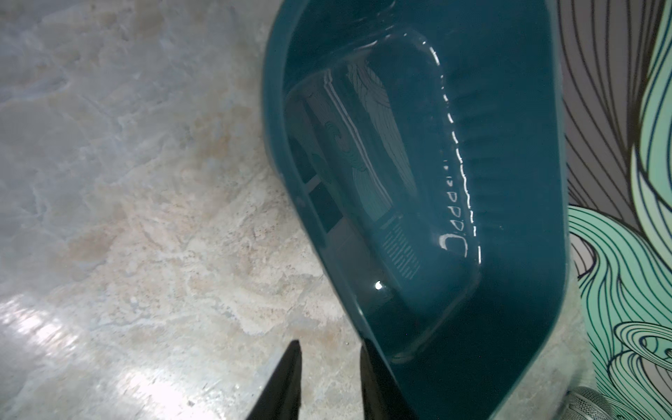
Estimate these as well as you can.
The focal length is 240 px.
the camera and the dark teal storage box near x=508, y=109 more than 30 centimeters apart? No.
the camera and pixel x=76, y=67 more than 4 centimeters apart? Yes.
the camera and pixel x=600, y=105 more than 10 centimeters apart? Yes.
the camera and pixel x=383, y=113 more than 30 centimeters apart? No.
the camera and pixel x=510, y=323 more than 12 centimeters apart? Yes.
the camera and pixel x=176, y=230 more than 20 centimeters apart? No.
